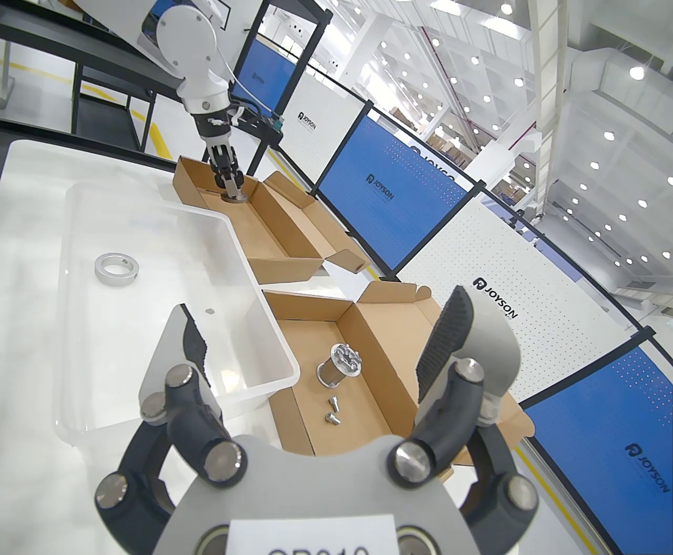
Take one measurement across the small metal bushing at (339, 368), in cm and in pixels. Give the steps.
Real size ≈ 6.7 cm
Edges: (326, 387), (353, 350)
Apparent size = sqrt((353 - 326)^2 + (387 - 350)^2) = 46 px
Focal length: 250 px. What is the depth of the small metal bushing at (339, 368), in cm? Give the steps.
Distance from the camera = focal length * real size / apparent size = 250 * 6.7 / 46 = 36.4 cm
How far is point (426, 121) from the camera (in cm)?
556.1
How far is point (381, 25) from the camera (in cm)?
457.5
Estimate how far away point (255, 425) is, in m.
0.291
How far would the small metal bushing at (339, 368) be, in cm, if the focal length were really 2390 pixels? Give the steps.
Distance from the camera = focal length * real size / apparent size = 2390 * 6.7 / 46 = 348.1 cm
